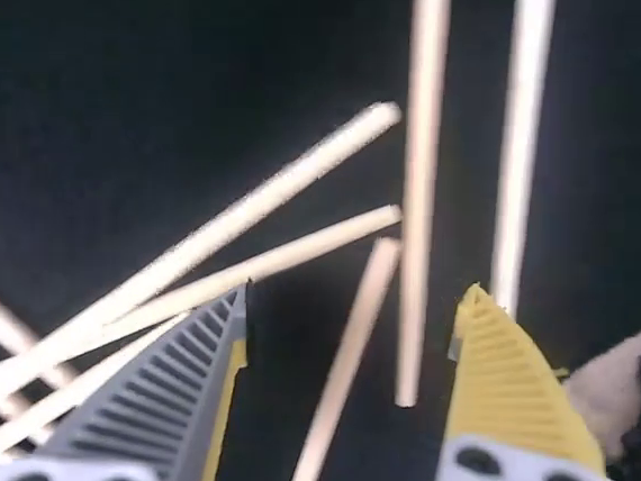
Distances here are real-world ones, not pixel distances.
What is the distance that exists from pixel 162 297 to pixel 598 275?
12.4 cm

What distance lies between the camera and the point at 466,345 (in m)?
0.107

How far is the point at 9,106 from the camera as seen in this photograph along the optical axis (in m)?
0.122

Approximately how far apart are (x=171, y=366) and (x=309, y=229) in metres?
0.055

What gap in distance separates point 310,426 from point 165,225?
74mm

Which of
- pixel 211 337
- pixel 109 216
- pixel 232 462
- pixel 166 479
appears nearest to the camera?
pixel 166 479

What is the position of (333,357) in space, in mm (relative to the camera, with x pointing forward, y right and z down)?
(150, 4, 34)

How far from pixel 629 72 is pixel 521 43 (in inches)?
1.27

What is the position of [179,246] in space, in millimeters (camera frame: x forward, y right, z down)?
(134, -37, 2)

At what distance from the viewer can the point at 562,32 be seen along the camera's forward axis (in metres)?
0.133

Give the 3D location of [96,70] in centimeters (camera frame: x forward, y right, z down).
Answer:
(12.2, -5.5, -4.1)

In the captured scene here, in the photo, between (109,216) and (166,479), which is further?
(109,216)

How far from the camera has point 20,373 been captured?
138mm

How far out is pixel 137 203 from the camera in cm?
13.2

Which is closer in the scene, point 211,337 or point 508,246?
point 211,337

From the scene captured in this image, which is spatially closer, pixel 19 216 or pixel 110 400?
pixel 110 400

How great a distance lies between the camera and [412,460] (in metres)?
0.162

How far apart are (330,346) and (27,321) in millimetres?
83

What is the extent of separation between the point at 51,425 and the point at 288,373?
0.067m

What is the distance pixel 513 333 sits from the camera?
10.8 centimetres

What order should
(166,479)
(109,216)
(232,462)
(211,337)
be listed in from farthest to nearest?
(232,462)
(109,216)
(211,337)
(166,479)

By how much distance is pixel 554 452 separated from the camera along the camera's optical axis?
7.8 cm

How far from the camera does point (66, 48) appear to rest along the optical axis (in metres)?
0.120
